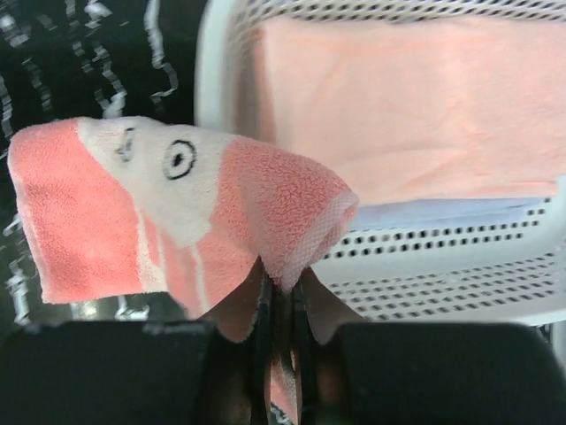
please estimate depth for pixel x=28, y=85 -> about 23.5 cm
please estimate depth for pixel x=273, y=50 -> about 22.2 cm
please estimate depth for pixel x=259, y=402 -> about 7.2 cm
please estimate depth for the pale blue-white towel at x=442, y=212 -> about 28.5 cm
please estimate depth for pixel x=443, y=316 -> about 24.5 cm
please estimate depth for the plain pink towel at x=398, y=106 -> about 25.1 cm
